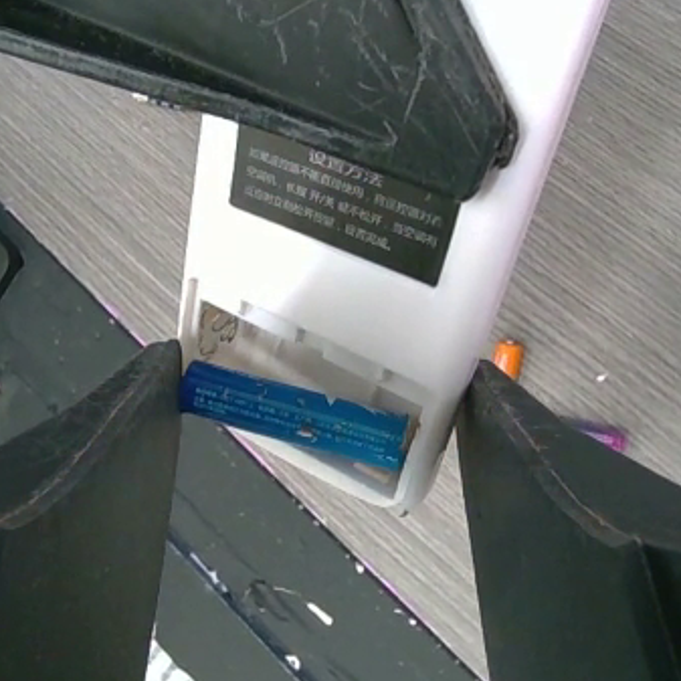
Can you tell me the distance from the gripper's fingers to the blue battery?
2.1cm
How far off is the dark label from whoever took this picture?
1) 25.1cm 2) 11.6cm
2)
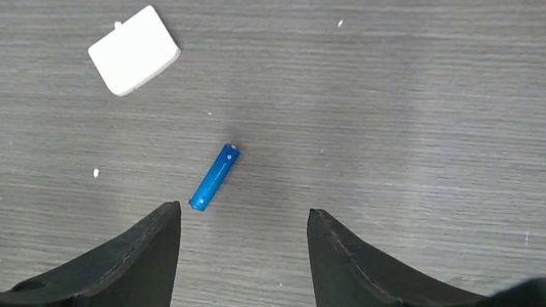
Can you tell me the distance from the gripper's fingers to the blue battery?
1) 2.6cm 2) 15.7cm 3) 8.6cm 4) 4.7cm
3)
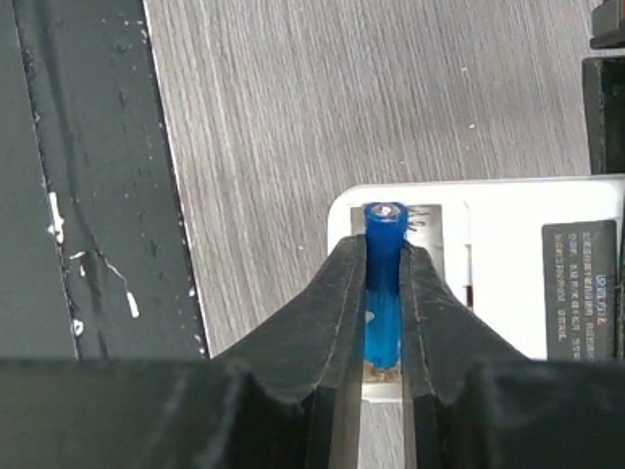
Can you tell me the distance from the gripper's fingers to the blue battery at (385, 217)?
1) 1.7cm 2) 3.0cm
1)
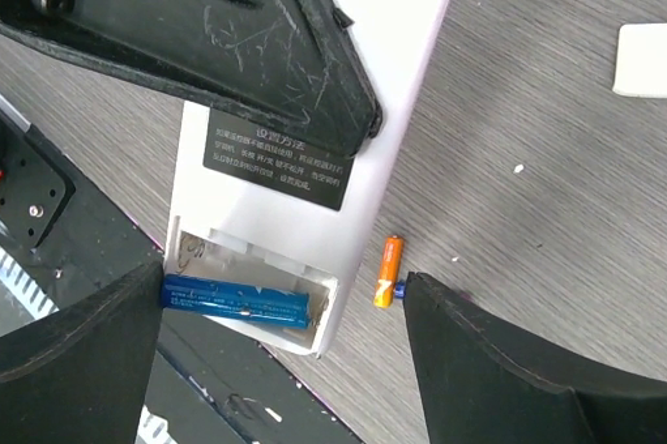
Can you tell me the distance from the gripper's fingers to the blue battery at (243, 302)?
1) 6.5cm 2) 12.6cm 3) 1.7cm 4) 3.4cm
3)
